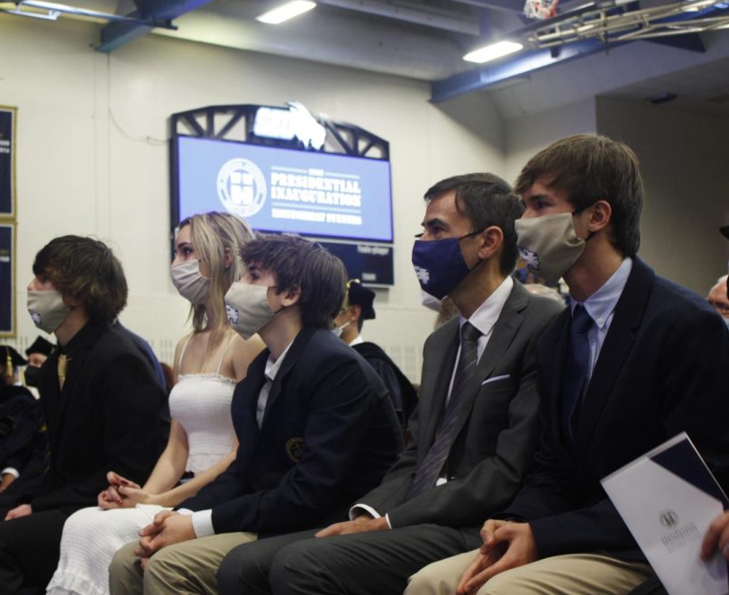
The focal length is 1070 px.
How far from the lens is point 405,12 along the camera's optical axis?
1082 centimetres

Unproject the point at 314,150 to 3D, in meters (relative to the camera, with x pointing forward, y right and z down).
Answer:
(11.19, -0.52, -1.53)

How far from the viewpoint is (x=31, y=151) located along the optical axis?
9581 millimetres

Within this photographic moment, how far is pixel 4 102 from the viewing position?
31.1 feet

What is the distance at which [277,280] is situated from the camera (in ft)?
11.0

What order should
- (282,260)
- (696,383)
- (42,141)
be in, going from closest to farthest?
1. (696,383)
2. (282,260)
3. (42,141)

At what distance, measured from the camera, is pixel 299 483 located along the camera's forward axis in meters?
2.97

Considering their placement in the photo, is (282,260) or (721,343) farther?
(282,260)

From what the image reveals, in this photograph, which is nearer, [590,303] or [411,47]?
[590,303]

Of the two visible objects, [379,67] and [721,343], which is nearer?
[721,343]

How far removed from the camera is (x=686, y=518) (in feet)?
6.03

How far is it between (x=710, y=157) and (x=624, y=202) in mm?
11141

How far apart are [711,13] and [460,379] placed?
8.03 meters

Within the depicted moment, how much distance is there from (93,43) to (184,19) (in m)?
0.90

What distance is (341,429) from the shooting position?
118 inches

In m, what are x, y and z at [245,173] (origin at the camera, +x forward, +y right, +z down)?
(10.65, -1.18, -1.24)

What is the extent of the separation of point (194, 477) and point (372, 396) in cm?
103

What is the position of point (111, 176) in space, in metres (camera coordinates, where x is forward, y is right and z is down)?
(9.97, -2.36, -1.13)

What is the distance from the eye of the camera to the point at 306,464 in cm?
298

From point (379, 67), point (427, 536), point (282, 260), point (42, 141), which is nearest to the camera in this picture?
point (427, 536)

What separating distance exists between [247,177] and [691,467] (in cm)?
912

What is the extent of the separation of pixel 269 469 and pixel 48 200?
7029 mm

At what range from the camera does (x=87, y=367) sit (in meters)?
3.87
